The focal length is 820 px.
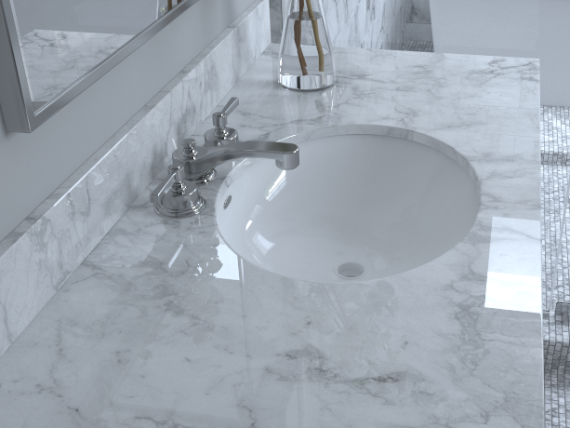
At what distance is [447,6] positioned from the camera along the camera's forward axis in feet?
16.6

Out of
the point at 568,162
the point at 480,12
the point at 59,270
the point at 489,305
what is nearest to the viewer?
the point at 489,305

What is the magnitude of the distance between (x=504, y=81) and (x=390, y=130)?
0.34 m

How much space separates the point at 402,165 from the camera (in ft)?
4.93

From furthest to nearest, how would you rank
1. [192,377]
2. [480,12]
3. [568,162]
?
1. [480,12]
2. [568,162]
3. [192,377]

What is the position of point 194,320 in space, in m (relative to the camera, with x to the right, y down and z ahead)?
(-0.11, 0.13, 1.02)

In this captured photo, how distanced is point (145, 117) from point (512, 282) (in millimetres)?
620

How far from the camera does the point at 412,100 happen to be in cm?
163

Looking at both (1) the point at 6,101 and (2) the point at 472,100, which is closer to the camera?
(1) the point at 6,101

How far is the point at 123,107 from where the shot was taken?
128cm

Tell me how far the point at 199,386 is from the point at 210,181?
497 millimetres

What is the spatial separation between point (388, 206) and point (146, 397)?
704 mm

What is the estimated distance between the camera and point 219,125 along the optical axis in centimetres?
142

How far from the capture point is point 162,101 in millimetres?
1370

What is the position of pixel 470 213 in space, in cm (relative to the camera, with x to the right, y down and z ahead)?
(30, 0, 131)

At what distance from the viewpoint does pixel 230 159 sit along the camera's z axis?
4.31ft

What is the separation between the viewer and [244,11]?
1.81 metres

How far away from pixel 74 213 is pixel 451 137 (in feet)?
2.26

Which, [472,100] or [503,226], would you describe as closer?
[503,226]

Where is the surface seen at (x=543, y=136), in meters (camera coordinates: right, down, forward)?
(1.45, -0.44, 4.56)

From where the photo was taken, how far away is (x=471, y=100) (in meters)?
1.62

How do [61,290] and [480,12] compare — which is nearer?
[61,290]

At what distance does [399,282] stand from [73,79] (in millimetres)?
492
